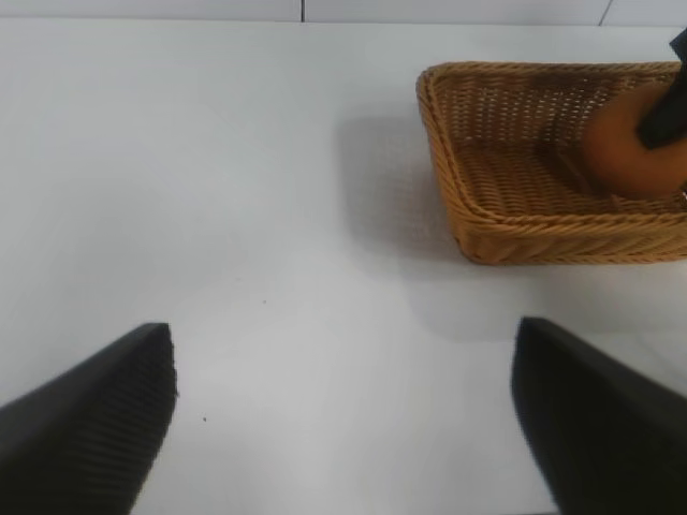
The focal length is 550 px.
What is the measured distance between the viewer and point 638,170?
0.431 m

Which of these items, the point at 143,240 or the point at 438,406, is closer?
the point at 438,406

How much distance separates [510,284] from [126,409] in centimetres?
39.6

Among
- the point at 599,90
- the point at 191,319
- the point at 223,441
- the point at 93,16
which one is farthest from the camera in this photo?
the point at 93,16

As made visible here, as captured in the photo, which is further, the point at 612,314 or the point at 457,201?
the point at 612,314

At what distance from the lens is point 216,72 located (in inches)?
23.54

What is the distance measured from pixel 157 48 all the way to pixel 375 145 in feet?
0.897

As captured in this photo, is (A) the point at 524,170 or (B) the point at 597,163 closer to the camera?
(B) the point at 597,163

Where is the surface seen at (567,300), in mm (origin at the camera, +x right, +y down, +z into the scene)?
(176, 47, 450)

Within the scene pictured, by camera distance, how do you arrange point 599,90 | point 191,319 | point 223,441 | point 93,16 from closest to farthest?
point 223,441
point 191,319
point 599,90
point 93,16

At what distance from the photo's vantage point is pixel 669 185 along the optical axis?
1.414 ft

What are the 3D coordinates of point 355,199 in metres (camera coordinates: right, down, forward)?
(0.005, -0.040, 0.501)

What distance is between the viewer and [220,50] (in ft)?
2.040

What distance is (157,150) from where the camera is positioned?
51.9 cm

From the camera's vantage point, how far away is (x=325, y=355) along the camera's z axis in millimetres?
404

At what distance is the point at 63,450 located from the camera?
0.079 m

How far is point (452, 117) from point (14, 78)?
439mm

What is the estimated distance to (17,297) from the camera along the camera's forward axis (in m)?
0.413

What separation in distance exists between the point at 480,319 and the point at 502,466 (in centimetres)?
11.0

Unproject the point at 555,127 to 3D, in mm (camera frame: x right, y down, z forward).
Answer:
(195, -110, 529)

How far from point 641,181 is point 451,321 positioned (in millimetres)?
184

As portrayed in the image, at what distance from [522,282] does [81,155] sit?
40.6 cm

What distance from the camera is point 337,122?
1.850 feet
